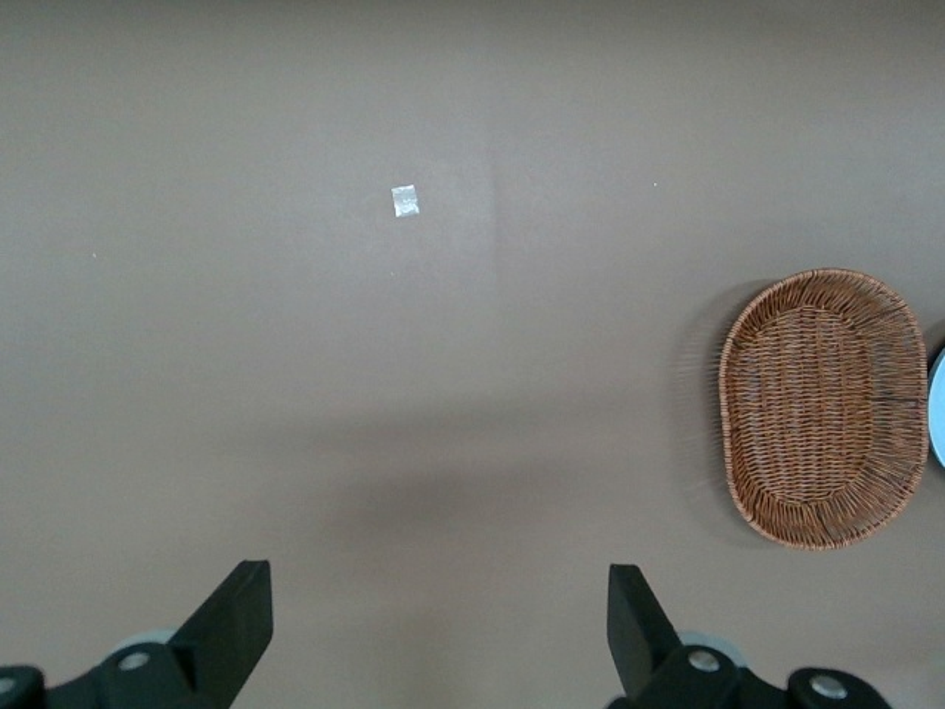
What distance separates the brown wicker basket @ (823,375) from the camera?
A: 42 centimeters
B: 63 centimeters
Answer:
B: 63 centimeters
